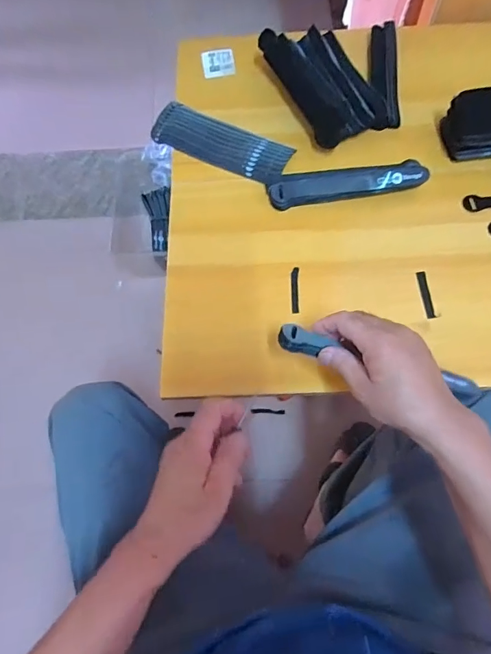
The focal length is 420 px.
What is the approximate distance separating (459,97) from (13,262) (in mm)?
986

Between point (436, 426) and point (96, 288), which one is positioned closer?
point (436, 426)

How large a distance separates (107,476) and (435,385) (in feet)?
1.17

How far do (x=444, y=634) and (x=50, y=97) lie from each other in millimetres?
2425

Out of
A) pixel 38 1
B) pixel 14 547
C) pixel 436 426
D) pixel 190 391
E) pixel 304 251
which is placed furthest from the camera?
pixel 38 1

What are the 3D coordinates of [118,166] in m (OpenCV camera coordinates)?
(-0.359, -0.454, 1.197)

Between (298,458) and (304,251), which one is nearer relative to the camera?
(304,251)

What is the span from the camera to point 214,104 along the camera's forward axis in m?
0.62

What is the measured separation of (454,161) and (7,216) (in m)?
1.11

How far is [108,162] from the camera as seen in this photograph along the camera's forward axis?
1.23 metres

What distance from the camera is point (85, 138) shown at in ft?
7.02

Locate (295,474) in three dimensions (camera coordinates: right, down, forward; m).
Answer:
(0.102, 0.299, 0.853)

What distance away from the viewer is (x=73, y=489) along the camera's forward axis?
0.48m

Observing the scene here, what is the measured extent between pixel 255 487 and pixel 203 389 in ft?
1.44

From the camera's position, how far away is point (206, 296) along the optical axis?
507 millimetres

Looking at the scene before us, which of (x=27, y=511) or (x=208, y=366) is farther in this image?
(x=27, y=511)

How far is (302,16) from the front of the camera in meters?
1.46

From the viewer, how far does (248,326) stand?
1.641ft

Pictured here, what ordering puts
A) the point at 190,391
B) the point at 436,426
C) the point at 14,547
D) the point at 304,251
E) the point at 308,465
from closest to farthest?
the point at 436,426 < the point at 190,391 < the point at 304,251 < the point at 308,465 < the point at 14,547

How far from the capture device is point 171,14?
6.669ft

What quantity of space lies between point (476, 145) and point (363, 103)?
0.16 m

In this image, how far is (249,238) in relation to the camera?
535 mm

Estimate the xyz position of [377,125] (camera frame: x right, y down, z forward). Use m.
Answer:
(0.185, -0.283, 0.593)
